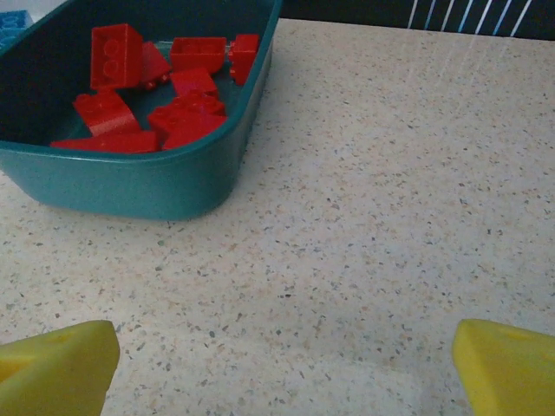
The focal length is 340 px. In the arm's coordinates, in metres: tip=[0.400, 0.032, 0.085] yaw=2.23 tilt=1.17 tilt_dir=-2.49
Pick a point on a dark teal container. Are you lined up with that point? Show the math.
Dark teal container: at (179, 184)
Spot straight below the gripper: (280, 399)
Error right in the picture ≈ -0.052 m
Error up in the picture ≈ 0.090 m
Picture right, in the arm's axes = (cos(yaw), sin(yaw)) = (cos(2.23), sin(2.23)) = (-0.612, 0.790)
Picture up, in the arm's axes = (-sin(yaw), cos(yaw)) = (-0.790, -0.612)
Move = error right × picture right + error up × picture up = -0.052 × (-0.612, 0.790) + 0.090 × (-0.790, -0.612) = (-0.039, -0.096) m
Target = tip + move = (0.400, 0.032) + (-0.039, -0.096) = (0.361, -0.064) m
Length of the move = √((-0.039)² + (-0.096)²) = 0.104 m
Lined up (within 0.02 m)? 0.104 ≥ 0.02, so no
